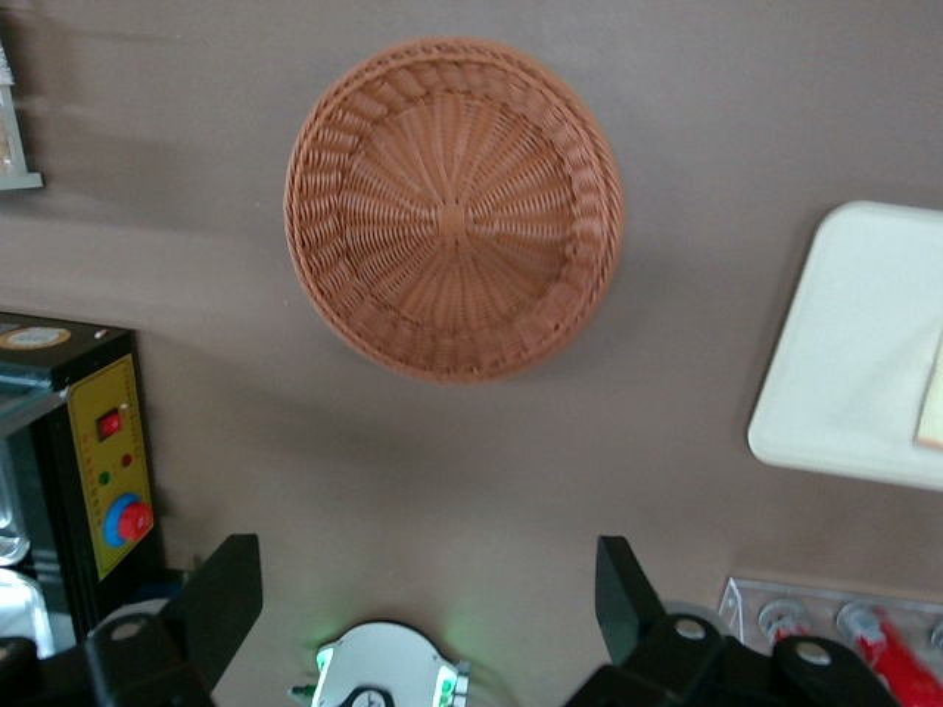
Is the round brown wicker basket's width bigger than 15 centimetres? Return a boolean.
true
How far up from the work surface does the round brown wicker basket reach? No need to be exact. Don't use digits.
six centimetres
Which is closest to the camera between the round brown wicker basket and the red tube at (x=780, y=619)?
the round brown wicker basket
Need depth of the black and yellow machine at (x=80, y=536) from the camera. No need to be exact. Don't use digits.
fifty-seven centimetres
